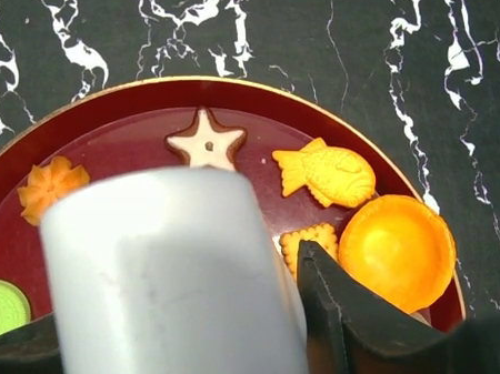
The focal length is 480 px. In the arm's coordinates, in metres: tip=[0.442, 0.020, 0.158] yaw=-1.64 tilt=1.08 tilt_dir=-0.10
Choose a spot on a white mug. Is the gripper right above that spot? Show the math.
White mug: pixel (178, 305)
Where the gripper would land: (237, 250)
Gap right in the image ~ -0.011 m
Gap up in the image ~ -0.015 m
Image right, in the arm's axes = (cos(yaw), sin(yaw)) = (cos(-1.64), sin(-1.64)) = (-0.069, -0.998)
Image up, in the arm's axes = (-sin(yaw), cos(yaw)) = (0.998, -0.069)
Move = gap right * image right + gap up * image up = -0.011 * (-0.069, -0.998) + (-0.015) * (0.998, -0.069) = (-0.014, 0.012) m
Goal = tip + move = (0.442, 0.020) + (-0.014, 0.012) = (0.428, 0.032) m
Length of the move = sqrt((-0.014)**2 + 0.012**2) = 0.018 m
Lined up (within 0.02 m)? 0.018 < 0.02, so yes
